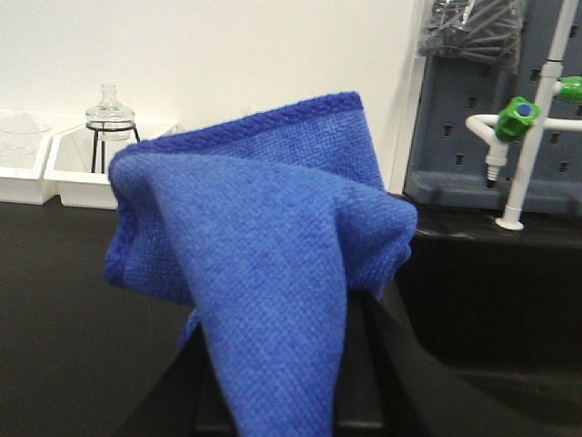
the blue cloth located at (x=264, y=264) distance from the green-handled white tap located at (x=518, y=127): 54.8 cm
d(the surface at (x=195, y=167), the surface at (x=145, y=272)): 2.9 cm
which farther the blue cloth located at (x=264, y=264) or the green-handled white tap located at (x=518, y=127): the green-handled white tap
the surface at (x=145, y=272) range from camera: 10.9 cm
